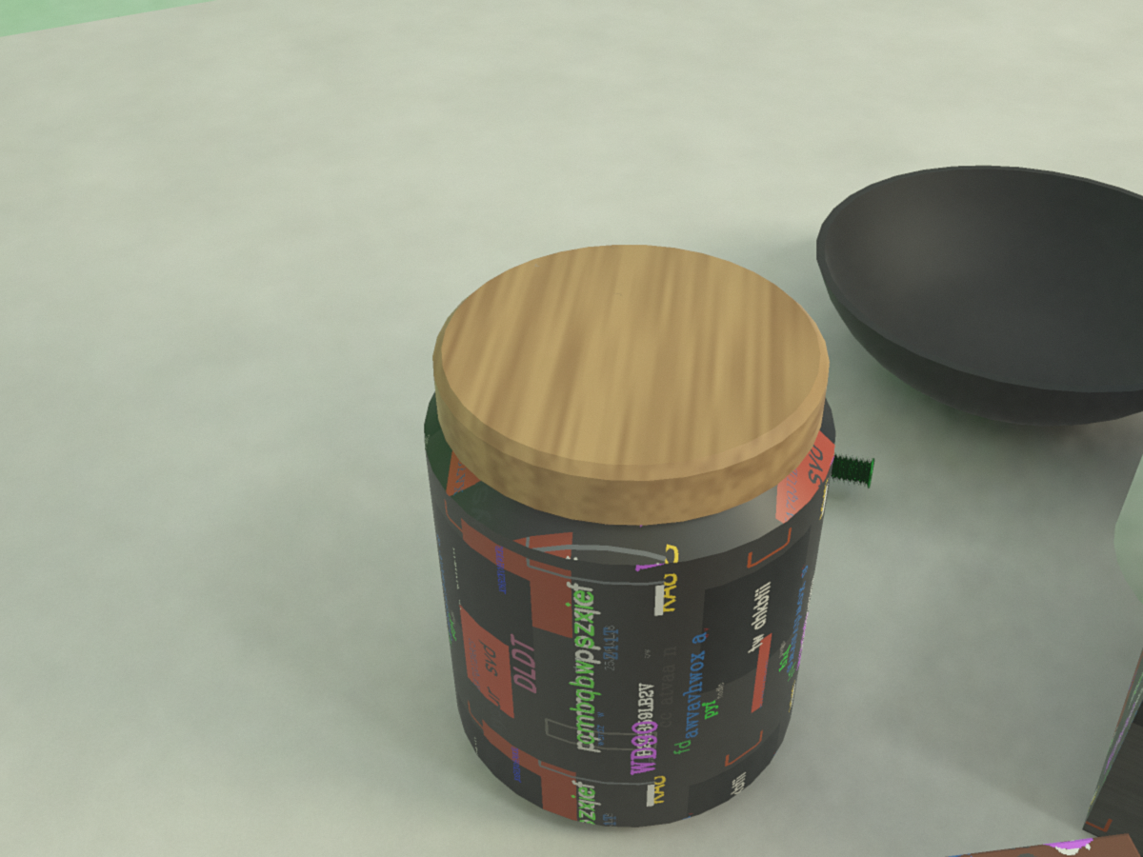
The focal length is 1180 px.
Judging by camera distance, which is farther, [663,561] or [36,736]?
[36,736]

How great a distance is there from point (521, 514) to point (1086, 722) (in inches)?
6.79

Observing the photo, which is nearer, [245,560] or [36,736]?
[36,736]

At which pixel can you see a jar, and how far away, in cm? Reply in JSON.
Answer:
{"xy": [628, 525], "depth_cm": 22.1}

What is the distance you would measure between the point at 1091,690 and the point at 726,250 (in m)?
0.237

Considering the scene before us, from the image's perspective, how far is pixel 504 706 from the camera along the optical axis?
0.863 feet

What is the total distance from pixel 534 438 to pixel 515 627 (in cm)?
4.6

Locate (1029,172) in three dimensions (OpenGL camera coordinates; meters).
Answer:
(0.174, 0.097, -0.449)

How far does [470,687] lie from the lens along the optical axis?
0.901 ft

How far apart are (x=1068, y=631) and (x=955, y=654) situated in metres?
0.034

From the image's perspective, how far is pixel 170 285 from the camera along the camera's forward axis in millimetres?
473

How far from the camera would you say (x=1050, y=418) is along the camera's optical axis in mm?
362

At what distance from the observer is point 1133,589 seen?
0.337m

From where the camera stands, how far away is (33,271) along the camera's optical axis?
482 mm

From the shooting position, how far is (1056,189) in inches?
17.60

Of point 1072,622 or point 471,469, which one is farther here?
point 1072,622

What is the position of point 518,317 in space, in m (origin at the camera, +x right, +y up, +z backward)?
(-0.011, 0.023, -0.248)

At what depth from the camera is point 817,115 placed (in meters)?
0.583
